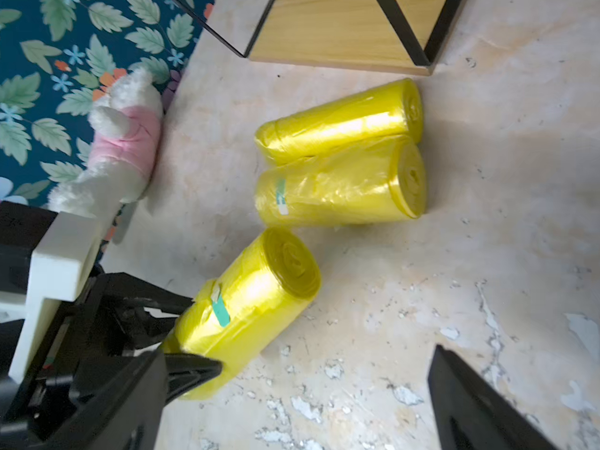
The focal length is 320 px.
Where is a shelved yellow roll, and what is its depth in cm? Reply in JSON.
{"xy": [363, 183], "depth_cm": 20.5}
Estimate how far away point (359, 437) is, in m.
0.208
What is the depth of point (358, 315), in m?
0.234
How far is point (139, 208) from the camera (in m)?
0.569
